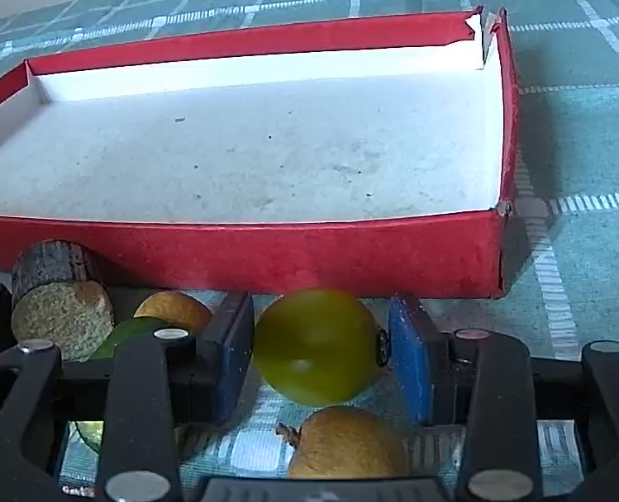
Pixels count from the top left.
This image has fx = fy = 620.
depth of pixel <298, 345>
Give it in cm. Answer: It's roughly 13.8 centimeters from the lens.
What is the Euclidean distance between pixel <298, 345> and pixel <117, 210> in cm? Answer: About 16.3 centimeters apart.
Which is closer to the camera if you compare pixel <416, 284> and pixel <202, 137>? Answer: That would be pixel <416, 284>.
